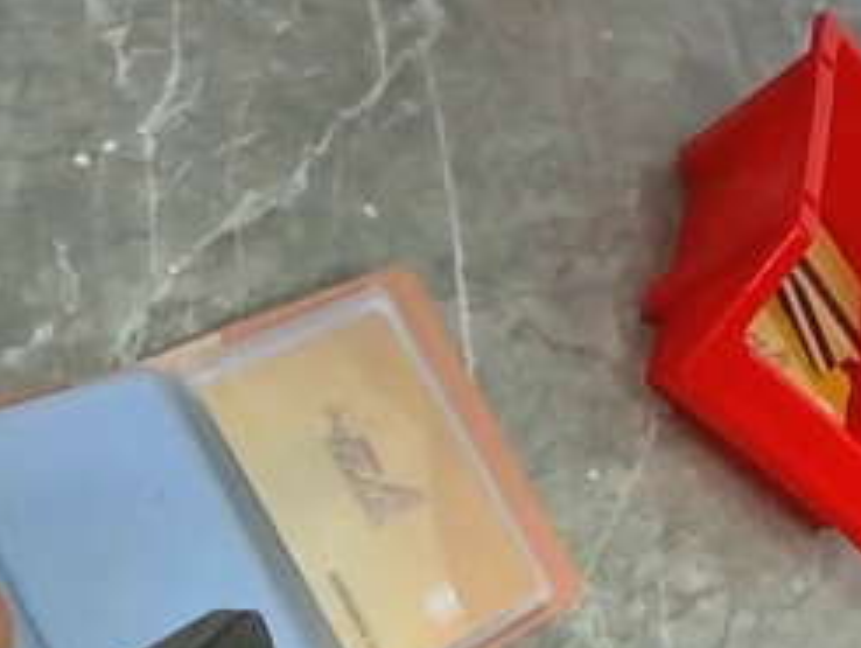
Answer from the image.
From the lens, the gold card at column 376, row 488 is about 33.8 cm away.
